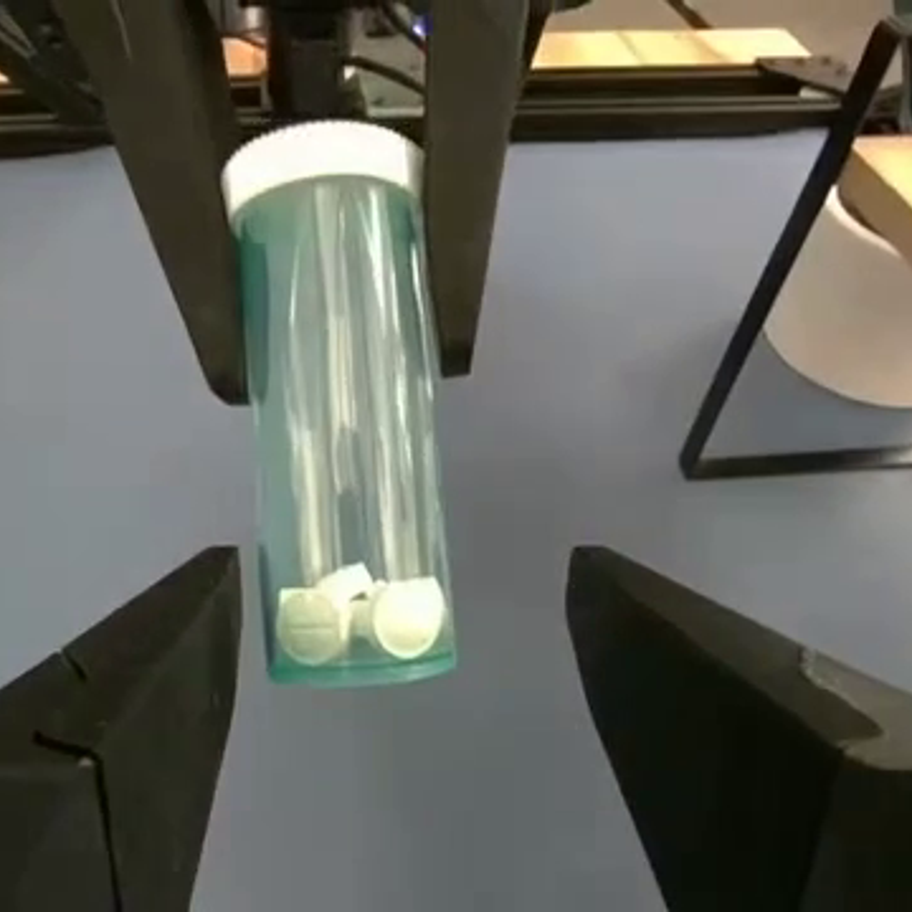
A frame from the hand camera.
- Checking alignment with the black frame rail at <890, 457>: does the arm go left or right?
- For the black frame rail at <890, 457>, it's right.
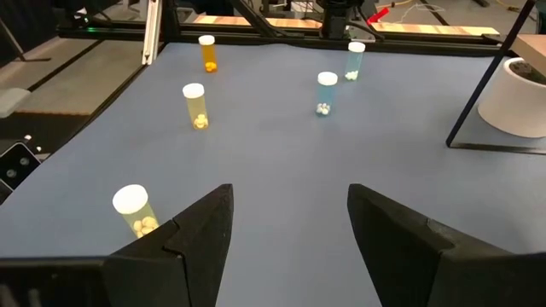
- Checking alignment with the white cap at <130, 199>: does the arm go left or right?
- For the white cap at <130, 199>, it's left.
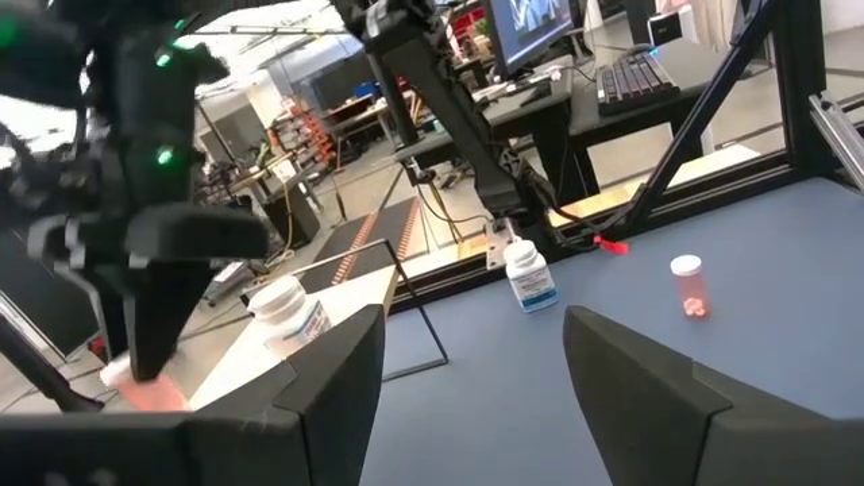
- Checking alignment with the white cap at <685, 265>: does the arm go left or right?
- For the white cap at <685, 265>, it's right.
